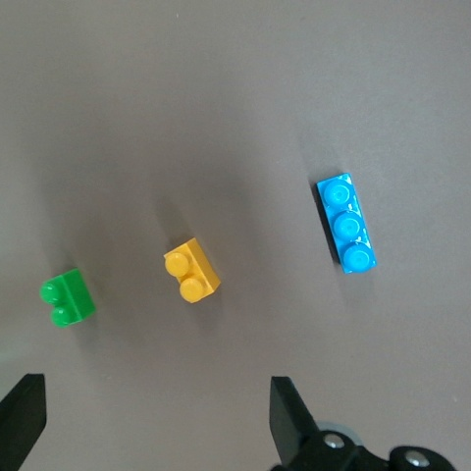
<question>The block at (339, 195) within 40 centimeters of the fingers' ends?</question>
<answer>Yes.</answer>
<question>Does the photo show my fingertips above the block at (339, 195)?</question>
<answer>No.</answer>
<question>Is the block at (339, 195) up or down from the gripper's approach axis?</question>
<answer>Up.</answer>
